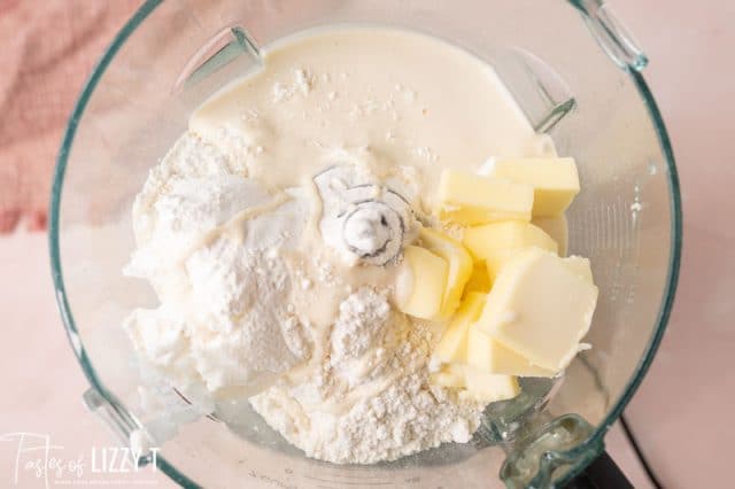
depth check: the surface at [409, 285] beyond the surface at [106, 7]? No
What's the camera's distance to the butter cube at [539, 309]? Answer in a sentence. That's 0.408 m.
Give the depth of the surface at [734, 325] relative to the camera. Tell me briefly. About 0.468 m from the camera.
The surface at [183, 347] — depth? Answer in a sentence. The camera is 0.410 m from the surface at [183, 347].
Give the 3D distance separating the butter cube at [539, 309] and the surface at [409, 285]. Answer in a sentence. It comes to 0.048 m.
